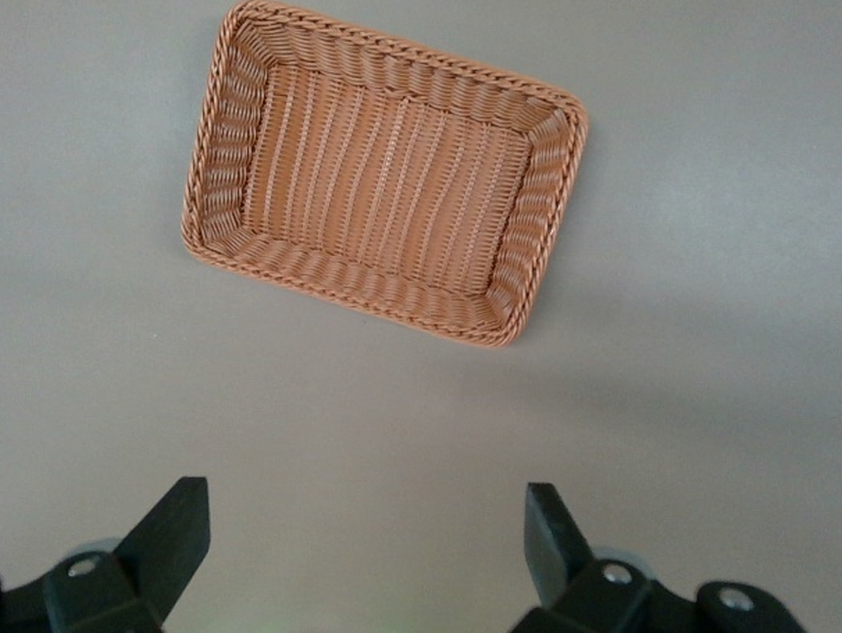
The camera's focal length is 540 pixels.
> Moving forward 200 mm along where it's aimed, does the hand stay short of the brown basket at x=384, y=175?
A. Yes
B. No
A.
